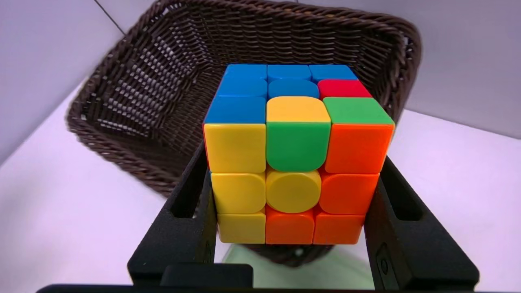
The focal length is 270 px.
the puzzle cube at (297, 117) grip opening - 2 centimetres
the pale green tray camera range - 22 centimetres
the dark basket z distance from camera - 32 centimetres
